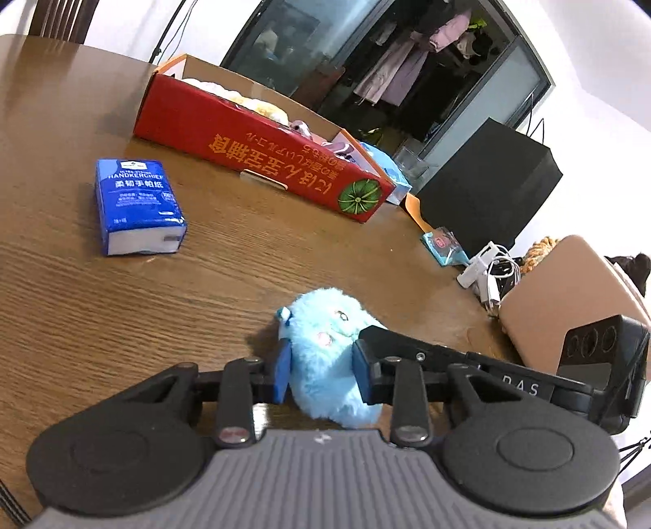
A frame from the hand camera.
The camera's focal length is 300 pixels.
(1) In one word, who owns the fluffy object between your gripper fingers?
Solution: Unknown
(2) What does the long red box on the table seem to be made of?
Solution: It seems to be made of cardboard.
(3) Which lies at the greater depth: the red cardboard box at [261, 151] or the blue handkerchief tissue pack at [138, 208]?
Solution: the red cardboard box
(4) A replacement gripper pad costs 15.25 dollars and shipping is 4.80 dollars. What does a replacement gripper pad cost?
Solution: 15.25 dollars
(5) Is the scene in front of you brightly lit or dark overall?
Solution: Brightly lit overall
